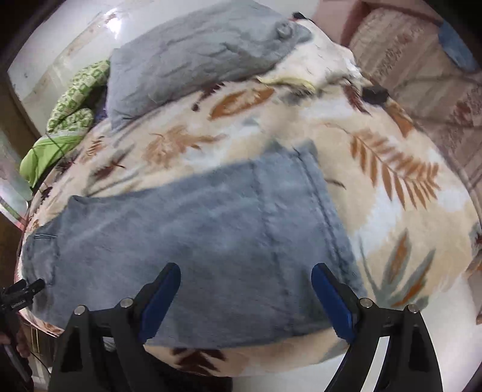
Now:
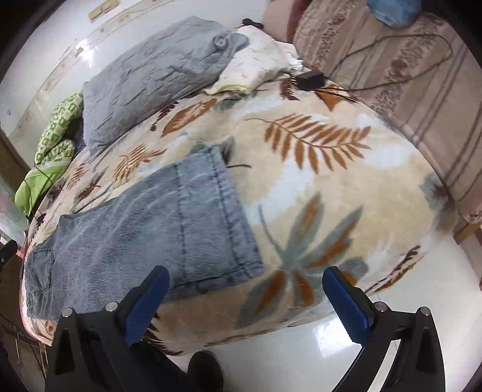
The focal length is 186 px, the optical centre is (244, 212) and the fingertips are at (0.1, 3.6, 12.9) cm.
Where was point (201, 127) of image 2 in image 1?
[272, 119]
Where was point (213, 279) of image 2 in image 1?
[313, 323]
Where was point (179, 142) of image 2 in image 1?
[249, 133]
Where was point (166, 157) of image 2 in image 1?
[229, 149]
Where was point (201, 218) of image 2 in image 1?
[302, 247]
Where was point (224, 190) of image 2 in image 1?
[330, 215]
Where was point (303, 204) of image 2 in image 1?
[395, 241]
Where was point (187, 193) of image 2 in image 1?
[275, 207]
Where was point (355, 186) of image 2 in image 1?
[432, 228]
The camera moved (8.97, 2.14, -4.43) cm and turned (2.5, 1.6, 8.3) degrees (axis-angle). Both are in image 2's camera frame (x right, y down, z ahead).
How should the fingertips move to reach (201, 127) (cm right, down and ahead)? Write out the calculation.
Same point in image 1: (272, 119)
Lens distortion: too large to triangulate
Depth by eye ≈ 29.2 cm
Right of the camera ≈ -7.4 cm
Down from the camera ≈ -14.9 cm
From the fingertips = (right, down, depth) - fingertips = (-7.4, -14.9, 29.2) - (0.1, 3.6, 12.9) = (-7.5, -18.5, 16.3) cm
If I closed now, would that point be between the fingertips? no
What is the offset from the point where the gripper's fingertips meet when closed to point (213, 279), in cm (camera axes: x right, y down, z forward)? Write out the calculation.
Same point in image 1: (313, 323)
Lens distortion: too large to triangulate
Depth by eye ≈ 15.5 cm
Right of the camera ≈ -2.8 cm
Down from the camera ≈ 5.9 cm
From the fingertips = (right, down, depth) - fingertips = (-2.8, 5.9, 15.5) - (0.1, 3.6, 12.9) = (-2.9, 2.3, 2.6) cm
If I closed now, would that point be between the fingertips? no
